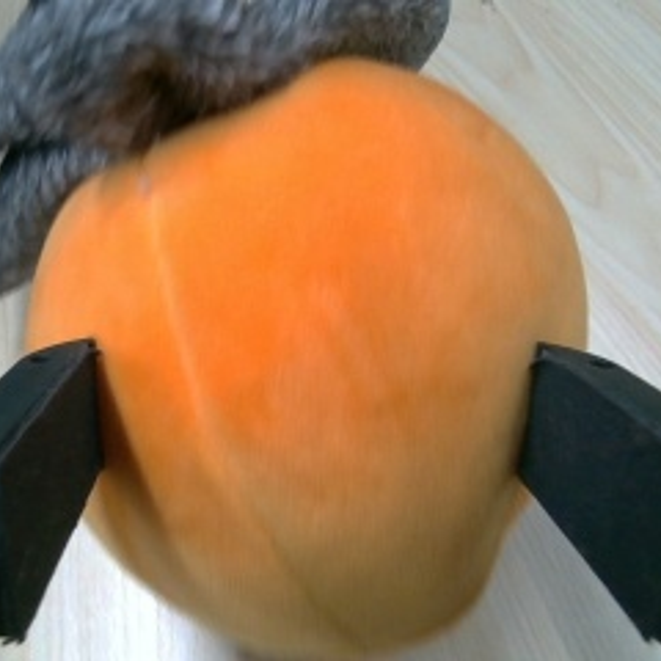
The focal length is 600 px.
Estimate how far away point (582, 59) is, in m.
0.272
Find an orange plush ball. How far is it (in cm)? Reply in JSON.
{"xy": [312, 268], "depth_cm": 8.3}
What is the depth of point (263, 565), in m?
0.084
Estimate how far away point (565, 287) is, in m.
0.101
